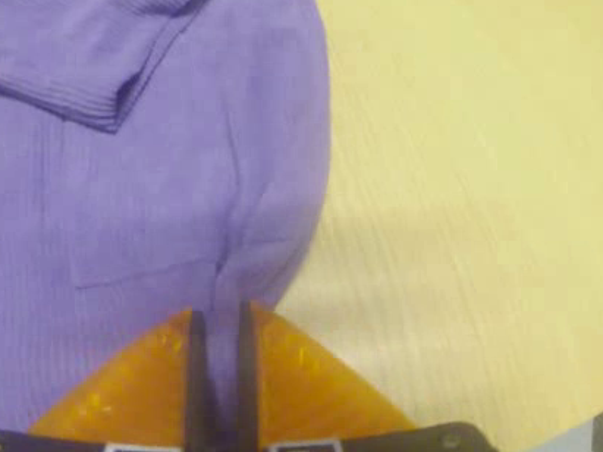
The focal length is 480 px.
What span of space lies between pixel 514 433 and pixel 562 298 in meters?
0.060

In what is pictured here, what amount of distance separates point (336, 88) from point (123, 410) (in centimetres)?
16.7

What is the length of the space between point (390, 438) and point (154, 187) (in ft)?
0.428

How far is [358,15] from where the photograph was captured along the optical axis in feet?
0.733

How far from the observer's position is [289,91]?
0.636 feet

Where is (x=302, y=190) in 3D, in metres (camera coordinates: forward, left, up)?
(0.175, -0.001, 0.015)

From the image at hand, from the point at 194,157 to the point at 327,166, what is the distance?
0.052m

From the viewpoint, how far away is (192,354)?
122 millimetres

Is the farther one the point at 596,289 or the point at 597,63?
the point at 597,63

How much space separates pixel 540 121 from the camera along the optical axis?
199mm

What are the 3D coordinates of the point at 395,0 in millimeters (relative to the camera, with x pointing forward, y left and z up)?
(230, -57, 137)

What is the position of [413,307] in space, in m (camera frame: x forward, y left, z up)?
(0.161, -0.039, -0.033)

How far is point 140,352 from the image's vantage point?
0.120 meters

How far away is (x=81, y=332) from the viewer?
145 millimetres

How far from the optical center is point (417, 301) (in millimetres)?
162

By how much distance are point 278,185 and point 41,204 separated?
0.092 metres

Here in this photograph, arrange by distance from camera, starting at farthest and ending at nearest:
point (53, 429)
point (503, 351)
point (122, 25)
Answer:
point (122, 25) > point (503, 351) > point (53, 429)

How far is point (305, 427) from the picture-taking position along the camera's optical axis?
95 millimetres

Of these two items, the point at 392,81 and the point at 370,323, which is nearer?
the point at 370,323

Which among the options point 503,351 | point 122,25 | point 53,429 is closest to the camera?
point 53,429

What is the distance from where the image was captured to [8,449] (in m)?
0.069

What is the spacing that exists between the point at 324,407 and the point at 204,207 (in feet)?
0.314

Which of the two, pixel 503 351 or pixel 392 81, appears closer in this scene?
pixel 503 351
